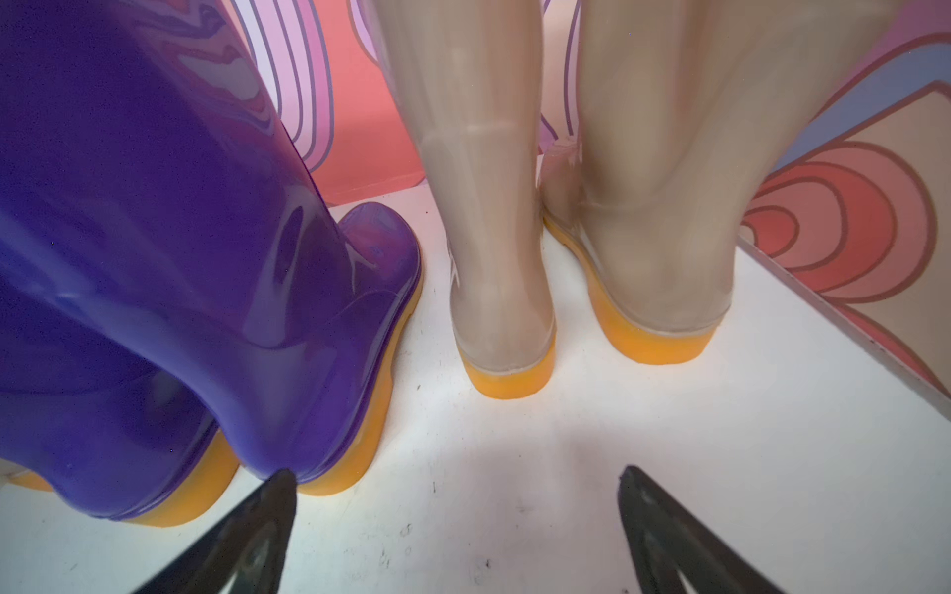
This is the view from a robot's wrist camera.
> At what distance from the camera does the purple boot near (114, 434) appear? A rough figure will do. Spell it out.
Fifteen centimetres.
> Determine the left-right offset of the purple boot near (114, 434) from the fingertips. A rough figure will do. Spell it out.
Sixteen centimetres to the left.
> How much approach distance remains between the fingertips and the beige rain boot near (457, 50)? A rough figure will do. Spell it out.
Three centimetres.
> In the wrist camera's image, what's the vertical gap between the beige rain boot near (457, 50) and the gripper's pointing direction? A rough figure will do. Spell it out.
Ten centimetres up.
